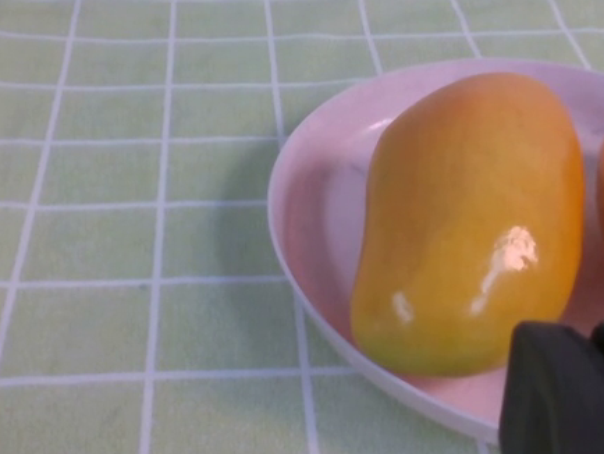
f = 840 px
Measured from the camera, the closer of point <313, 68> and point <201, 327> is point <201, 327>.
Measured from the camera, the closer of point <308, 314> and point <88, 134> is point <308, 314>.
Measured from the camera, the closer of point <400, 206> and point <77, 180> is point <400, 206>.
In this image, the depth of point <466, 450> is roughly 250 mm.
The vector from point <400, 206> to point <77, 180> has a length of 146 mm.
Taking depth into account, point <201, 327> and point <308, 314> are 41 mm apart.
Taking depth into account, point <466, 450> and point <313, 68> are 207 mm apart.
